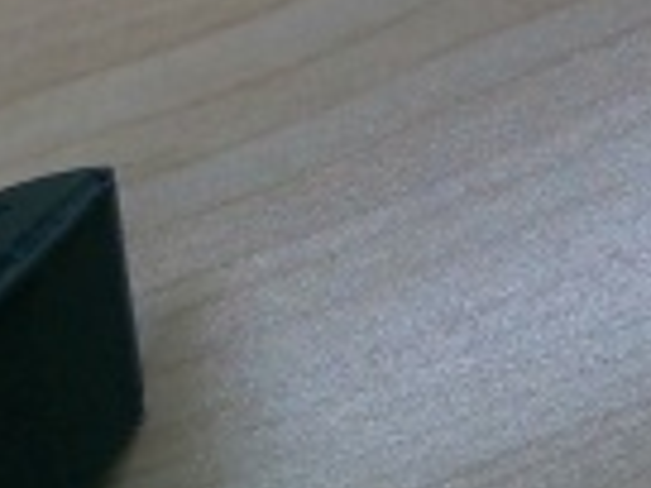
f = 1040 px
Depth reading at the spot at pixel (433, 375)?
3.9 inches
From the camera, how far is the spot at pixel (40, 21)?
4.9 inches
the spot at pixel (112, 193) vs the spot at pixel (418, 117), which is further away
The spot at pixel (418, 117)
